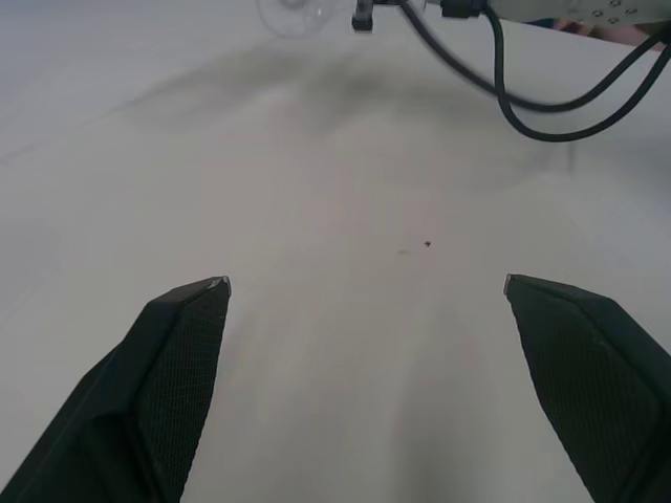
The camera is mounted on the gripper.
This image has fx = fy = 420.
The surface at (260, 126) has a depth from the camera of twenty-nine centimetres.
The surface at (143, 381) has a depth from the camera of six centimetres.
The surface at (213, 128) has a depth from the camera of twenty-nine centimetres.
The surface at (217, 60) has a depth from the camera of thirty-seven centimetres.
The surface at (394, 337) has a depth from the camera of seventeen centimetres.
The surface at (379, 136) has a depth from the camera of thirty centimetres.
